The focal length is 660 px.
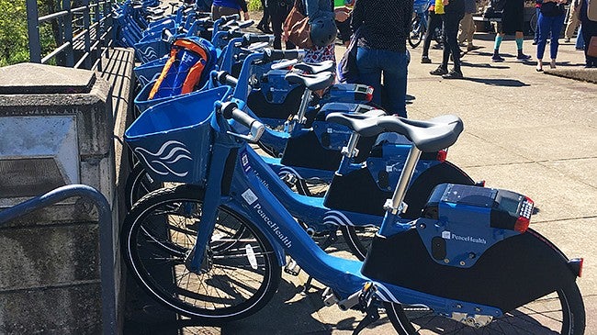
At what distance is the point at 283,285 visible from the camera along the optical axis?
429 cm

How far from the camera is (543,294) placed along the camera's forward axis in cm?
309

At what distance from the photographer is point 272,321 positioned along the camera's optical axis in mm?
3848

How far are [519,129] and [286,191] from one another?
469cm

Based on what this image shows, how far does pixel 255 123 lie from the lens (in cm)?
289

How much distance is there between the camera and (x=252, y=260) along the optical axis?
365 centimetres

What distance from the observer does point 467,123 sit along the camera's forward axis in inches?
330

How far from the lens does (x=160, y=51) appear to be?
739 cm

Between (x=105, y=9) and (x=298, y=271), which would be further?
(x=105, y=9)

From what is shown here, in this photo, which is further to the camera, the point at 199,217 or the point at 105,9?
the point at 105,9

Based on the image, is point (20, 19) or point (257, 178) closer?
point (257, 178)

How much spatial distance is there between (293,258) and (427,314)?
2.67 ft

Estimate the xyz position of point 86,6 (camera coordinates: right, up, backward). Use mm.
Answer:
(-2112, 1603, -6547)

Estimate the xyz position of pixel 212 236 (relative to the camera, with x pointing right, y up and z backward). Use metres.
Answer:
(-0.51, -0.41, -3.89)

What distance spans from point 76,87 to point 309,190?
2.57 m

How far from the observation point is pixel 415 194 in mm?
4105

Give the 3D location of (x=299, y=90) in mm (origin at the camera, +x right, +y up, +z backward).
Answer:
(13, 708, -6023)

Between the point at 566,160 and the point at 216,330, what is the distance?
14.8ft

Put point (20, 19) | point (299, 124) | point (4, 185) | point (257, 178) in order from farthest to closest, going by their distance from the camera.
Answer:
point (20, 19) → point (299, 124) → point (257, 178) → point (4, 185)

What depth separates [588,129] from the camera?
26.1ft

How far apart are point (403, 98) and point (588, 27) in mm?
6816

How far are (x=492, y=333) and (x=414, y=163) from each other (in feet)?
3.93

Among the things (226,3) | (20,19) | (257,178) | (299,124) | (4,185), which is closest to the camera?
(4,185)
